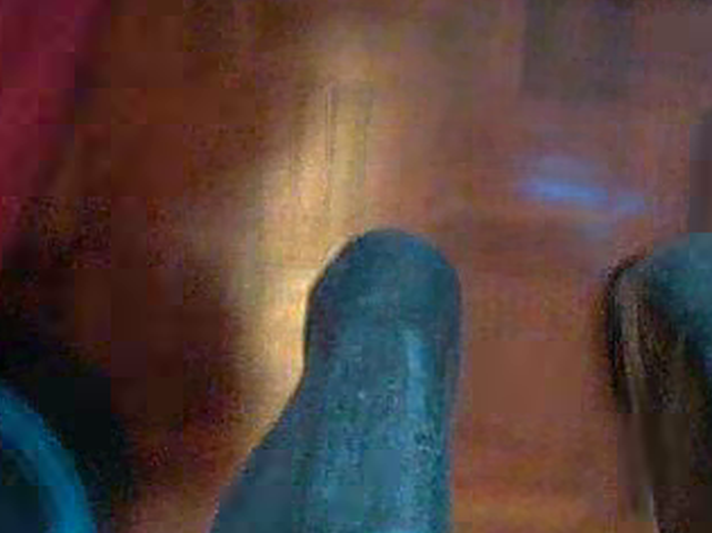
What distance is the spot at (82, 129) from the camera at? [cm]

Roughly 61.4 centimeters.

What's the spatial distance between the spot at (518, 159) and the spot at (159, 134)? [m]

roughly 0.237 meters

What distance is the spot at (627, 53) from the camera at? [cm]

58.9 centimeters, roughly.

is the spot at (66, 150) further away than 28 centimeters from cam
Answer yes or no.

Yes.

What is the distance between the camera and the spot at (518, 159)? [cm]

The spot at (518, 159) sits about 60.2 centimeters away.

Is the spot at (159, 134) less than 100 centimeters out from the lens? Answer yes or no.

Yes.

